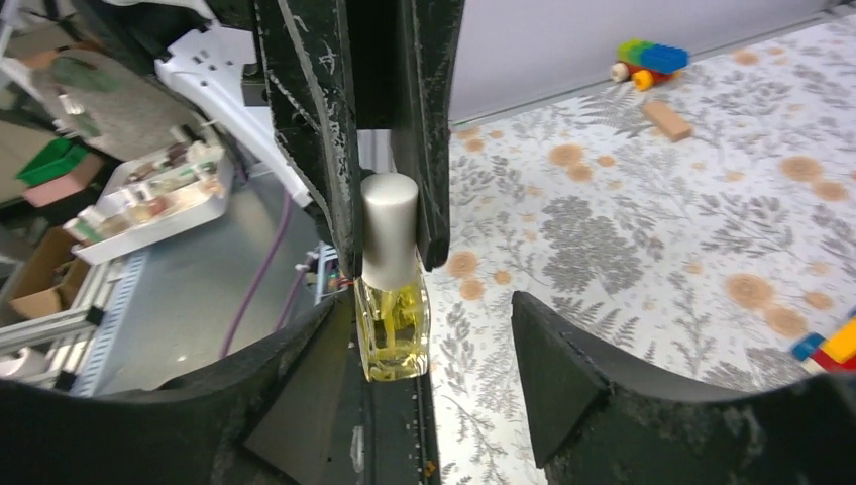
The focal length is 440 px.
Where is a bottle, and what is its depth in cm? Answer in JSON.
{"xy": [394, 312], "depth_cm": 12.6}
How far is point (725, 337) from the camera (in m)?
0.413
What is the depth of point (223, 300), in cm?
63.2
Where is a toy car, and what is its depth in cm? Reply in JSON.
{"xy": [652, 63], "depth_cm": 61.3}
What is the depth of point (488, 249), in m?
0.553
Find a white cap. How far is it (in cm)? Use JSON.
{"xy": [391, 191], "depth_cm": 11.0}
